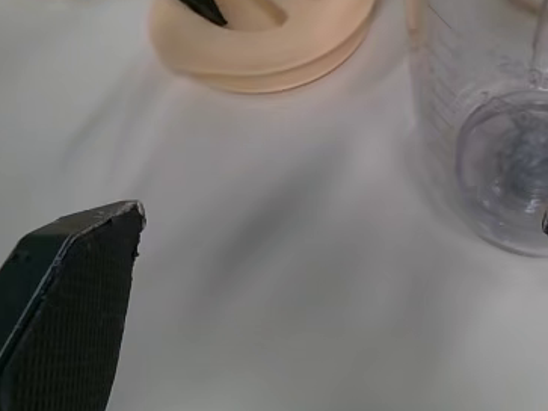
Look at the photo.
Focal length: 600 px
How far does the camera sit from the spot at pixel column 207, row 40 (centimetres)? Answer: 31.1 cm
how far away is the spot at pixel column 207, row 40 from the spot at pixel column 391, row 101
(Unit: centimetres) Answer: 10.1 cm
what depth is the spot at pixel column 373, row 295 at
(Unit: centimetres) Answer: 24.5 cm
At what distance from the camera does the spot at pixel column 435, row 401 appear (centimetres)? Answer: 22.0 cm
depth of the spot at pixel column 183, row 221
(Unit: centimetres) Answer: 28.0 cm
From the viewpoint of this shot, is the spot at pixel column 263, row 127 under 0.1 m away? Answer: no
